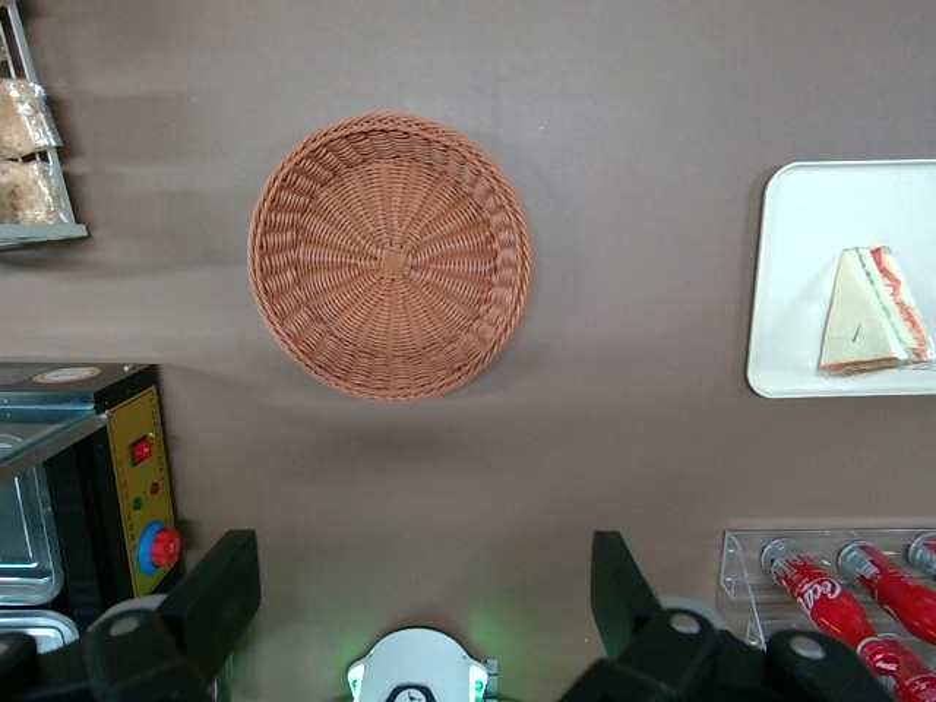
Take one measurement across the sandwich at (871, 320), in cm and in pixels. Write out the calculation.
Real size ≈ 13.9 cm
Edge pixels: (862, 248), (878, 370)
Apparent size = √((878 − 862)² + (370 − 248)²) = 123 px
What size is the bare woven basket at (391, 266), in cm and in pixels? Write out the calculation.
Real size ≈ 29.0 cm
Edge pixels: (390, 113), (390, 399)
Apparent size = 399 − 113 = 286 px
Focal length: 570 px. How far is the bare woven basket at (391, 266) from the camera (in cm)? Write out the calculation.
Distance from the camera = focal length × real size / apparent size = 570 × 29.0 / 286 = 57.8 cm
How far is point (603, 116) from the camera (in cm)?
59.9
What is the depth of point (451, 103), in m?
0.59
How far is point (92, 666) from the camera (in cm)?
9.4
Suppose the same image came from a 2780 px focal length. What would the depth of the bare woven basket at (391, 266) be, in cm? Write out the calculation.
Distance from the camera = focal length × real size / apparent size = 2780 × 29.0 / 286 = 281.9 cm
